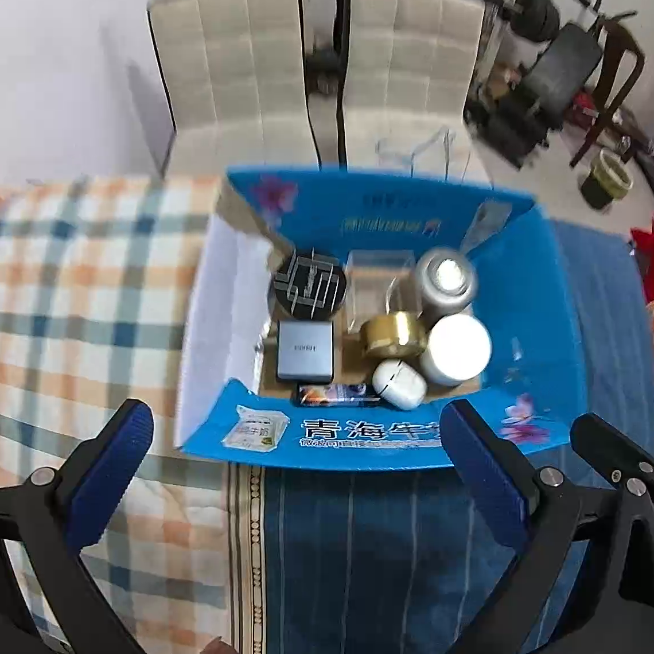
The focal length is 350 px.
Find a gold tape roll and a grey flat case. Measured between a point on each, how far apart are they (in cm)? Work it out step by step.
Gold tape roll: pixel (393, 334), depth ≈ 30.9 cm
Grey flat case: pixel (305, 351), depth ≈ 32.6 cm
Gap across the image ≈ 8.1 cm
Depth gap = 32.6 - 30.9 = 1.7 cm
Straight-line distance = √(gap across the image² + depth gap²) = √(8.1² + 1.7²) = 8.3 cm
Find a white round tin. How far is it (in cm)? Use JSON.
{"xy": [459, 349], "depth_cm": 31.1}
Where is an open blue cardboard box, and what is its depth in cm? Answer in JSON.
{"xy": [350, 445], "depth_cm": 24.0}
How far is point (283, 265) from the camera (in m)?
0.365
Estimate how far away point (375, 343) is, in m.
0.308
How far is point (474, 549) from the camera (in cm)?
26.9
